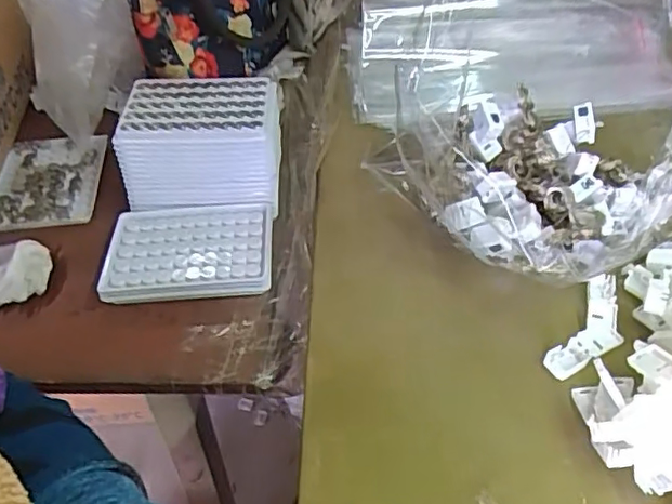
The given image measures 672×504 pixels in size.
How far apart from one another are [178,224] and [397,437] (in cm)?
27.4

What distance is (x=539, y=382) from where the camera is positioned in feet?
1.275

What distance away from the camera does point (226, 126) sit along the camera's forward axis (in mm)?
520

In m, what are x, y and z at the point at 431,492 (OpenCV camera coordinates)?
(0.053, 0.133, 0.342)

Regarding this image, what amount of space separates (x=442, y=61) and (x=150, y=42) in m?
0.287

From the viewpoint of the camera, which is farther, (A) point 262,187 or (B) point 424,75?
(B) point 424,75

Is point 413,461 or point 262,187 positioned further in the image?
point 262,187

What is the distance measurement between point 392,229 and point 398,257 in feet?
0.092

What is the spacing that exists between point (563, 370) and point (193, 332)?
0.878 feet

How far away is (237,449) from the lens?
120.1cm

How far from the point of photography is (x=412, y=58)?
62.3cm

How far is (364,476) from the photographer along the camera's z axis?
0.353 m

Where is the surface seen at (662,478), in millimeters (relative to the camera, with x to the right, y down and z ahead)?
(177, 123, 329)

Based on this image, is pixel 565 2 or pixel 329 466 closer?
pixel 329 466

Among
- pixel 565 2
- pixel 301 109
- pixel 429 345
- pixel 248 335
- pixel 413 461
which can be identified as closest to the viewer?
pixel 413 461

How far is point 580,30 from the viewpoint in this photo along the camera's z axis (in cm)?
67.0

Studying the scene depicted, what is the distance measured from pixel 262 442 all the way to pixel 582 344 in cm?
90.3

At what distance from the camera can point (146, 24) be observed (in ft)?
1.861

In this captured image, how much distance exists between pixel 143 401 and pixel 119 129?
0.798 ft

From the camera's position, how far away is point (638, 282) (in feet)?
1.429

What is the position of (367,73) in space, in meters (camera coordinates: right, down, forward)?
(0.032, -0.182, 0.633)

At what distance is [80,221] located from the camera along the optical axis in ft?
1.816

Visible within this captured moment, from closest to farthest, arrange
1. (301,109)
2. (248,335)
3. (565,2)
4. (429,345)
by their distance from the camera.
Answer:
(429,345) → (248,335) → (301,109) → (565,2)
